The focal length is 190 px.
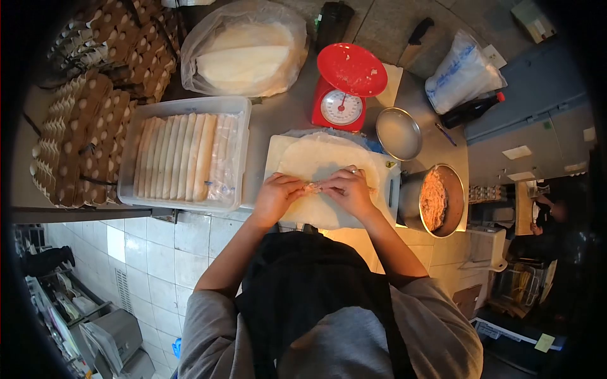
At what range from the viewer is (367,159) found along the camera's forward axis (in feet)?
1.650

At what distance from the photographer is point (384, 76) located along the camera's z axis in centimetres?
37.4

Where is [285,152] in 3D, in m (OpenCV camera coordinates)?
(-0.054, -0.102, 0.471)

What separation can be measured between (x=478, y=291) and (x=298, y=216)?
2.605 meters

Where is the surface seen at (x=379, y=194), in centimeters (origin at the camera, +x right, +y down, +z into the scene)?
(19.7, 0.1, 50.3)

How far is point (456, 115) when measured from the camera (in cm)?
52.3

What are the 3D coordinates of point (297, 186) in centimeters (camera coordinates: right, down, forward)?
(-2.2, -1.8, 44.1)

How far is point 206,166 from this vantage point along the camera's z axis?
0.426 metres

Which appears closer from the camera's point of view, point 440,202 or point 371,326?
point 371,326

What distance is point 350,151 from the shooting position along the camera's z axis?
50.2 centimetres

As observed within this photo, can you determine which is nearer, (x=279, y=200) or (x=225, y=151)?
(x=279, y=200)

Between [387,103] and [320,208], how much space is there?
15.68 inches

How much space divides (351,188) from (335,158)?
131 millimetres

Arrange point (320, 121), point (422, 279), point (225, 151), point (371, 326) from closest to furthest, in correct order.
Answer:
1. point (371, 326)
2. point (422, 279)
3. point (225, 151)
4. point (320, 121)

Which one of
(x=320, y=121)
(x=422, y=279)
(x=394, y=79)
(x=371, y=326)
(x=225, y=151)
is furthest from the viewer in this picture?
(x=394, y=79)

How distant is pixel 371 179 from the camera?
19.82 inches

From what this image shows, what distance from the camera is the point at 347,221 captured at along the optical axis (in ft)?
1.578

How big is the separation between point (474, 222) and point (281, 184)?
237.8cm

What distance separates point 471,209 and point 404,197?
2.169 meters

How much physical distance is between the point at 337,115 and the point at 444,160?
1.439 ft

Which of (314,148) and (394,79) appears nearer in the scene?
(314,148)

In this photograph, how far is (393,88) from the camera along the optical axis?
0.547 m

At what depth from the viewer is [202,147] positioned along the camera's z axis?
414mm
